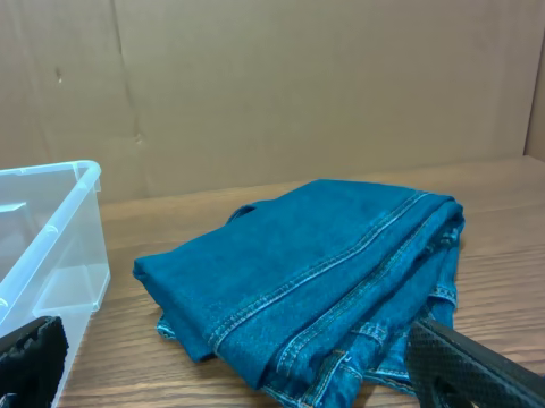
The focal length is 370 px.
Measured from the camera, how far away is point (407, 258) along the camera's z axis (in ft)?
1.176

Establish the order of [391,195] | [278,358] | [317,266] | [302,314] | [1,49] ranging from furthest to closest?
[1,49], [391,195], [317,266], [302,314], [278,358]

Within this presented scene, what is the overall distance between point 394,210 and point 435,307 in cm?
11.4

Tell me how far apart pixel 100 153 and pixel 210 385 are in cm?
44.0

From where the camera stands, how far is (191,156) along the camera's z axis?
2.006 ft

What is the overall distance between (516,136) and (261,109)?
45.6 cm

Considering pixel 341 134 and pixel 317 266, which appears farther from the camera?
pixel 341 134

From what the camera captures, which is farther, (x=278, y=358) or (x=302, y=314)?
(x=302, y=314)

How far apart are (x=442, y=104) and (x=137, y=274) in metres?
0.566

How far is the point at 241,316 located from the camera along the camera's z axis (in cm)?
28.2

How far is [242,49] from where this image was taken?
56.0 centimetres

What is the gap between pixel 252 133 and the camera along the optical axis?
0.613 metres

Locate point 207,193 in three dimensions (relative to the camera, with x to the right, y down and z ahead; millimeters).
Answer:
(-114, -19, 629)

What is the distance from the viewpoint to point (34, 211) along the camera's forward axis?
0.392 metres

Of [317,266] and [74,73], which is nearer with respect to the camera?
[317,266]

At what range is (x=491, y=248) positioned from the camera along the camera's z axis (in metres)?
0.446

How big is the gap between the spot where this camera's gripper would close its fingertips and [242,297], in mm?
209

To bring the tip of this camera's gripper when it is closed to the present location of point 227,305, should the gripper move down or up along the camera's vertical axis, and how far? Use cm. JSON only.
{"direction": "down", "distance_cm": 4.6}

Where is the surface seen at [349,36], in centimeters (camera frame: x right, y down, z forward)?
(11.6, -25.8, 57.9)

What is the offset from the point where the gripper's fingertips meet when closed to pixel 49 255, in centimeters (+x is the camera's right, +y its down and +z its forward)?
(-15.5, 0.4, 16.1)

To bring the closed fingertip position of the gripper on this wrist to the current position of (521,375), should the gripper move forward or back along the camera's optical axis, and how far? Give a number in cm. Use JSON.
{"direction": "back", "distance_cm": 2.7}

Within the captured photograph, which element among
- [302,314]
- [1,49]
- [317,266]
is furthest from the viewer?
[1,49]

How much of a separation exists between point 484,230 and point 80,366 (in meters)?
0.477

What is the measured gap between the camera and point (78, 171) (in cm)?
38.5

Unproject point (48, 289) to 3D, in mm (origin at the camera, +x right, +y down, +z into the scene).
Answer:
(-168, 64, 259)

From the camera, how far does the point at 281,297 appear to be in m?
0.303

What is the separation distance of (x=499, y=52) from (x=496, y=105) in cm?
8.6
